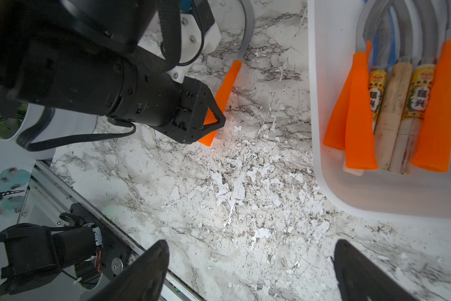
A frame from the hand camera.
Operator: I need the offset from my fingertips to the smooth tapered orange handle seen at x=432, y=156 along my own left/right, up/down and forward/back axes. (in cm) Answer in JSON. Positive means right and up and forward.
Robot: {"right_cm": 19.7, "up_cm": 0.3, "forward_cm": 10.1}
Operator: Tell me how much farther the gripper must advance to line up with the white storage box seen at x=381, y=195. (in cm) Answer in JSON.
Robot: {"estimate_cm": 11.5}
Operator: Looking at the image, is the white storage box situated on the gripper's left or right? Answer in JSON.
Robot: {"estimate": "right"}
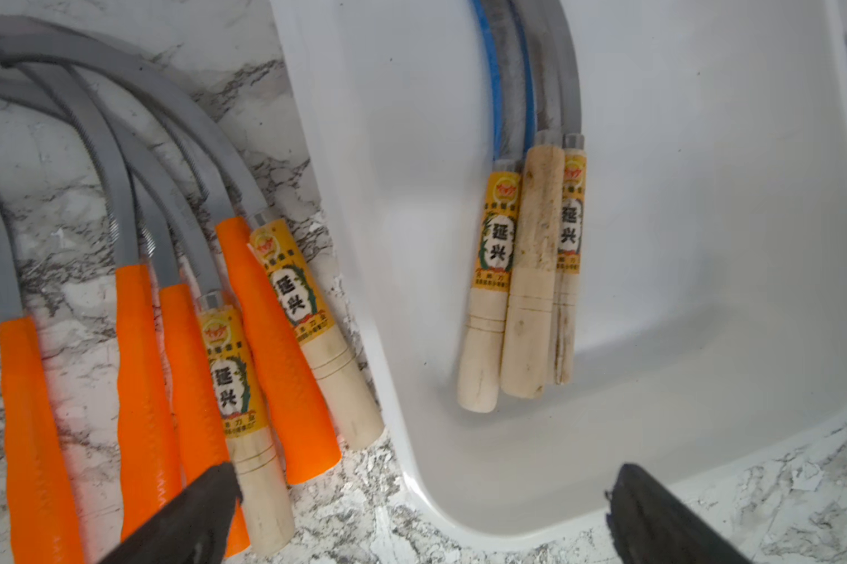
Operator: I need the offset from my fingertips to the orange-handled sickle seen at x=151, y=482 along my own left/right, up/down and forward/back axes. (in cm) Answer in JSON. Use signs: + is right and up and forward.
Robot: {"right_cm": -14.5, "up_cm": -10.3, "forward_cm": 7.2}
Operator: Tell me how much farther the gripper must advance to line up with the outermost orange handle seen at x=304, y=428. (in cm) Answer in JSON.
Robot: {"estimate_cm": 8.9}
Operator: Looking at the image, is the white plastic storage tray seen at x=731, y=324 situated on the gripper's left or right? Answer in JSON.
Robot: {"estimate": "right"}
